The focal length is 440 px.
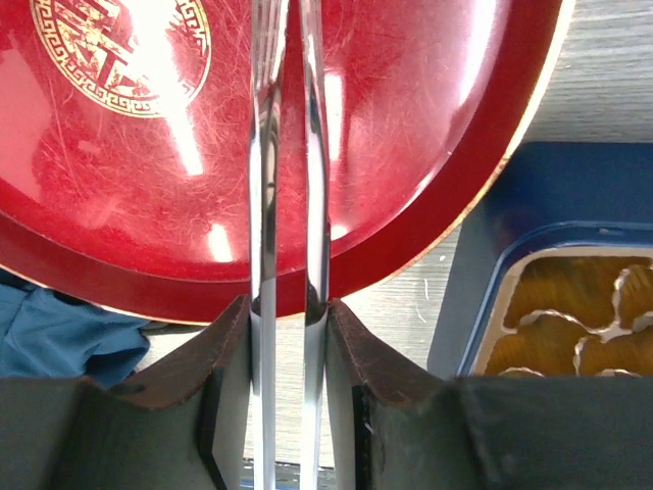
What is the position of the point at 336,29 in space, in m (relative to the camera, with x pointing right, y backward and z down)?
(0.003, -0.160, -0.078)

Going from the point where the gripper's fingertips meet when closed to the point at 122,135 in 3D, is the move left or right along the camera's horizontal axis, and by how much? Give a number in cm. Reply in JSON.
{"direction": "left", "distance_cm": 8.0}

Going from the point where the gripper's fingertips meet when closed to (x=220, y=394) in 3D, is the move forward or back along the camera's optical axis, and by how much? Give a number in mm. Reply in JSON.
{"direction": "back", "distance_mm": 69}

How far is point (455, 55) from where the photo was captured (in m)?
0.162

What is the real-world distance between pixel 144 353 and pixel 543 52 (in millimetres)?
299

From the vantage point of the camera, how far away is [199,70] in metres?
0.173

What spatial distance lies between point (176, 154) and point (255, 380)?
11.8 centimetres

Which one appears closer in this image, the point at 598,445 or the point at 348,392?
the point at 598,445

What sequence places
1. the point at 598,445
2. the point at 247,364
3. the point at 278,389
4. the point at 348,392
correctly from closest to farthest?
1. the point at 598,445
2. the point at 348,392
3. the point at 247,364
4. the point at 278,389

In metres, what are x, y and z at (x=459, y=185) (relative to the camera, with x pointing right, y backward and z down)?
(0.053, -0.183, -0.024)

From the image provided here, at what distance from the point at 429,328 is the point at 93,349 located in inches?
8.65

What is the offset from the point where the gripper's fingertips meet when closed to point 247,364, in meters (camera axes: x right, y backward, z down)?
(-0.009, 0.025, 0.014)

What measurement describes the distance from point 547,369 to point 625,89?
12.2 cm

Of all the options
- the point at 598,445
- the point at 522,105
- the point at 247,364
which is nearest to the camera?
the point at 598,445

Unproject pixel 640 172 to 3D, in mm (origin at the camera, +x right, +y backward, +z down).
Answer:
(115, -169, -27)

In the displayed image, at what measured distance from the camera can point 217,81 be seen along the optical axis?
176mm

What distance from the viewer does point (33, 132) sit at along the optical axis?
19.9 cm

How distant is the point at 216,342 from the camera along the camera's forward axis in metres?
0.098

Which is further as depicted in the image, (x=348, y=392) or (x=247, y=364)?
(x=247, y=364)

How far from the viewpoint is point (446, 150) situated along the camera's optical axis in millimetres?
188

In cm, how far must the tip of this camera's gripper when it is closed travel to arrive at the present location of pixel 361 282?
7.5

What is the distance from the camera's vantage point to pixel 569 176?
168mm

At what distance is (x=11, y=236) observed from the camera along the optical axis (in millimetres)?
234

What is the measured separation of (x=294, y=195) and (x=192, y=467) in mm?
159

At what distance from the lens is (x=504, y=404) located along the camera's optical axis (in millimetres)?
34

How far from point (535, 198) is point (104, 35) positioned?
173mm

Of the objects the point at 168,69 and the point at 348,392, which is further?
the point at 168,69
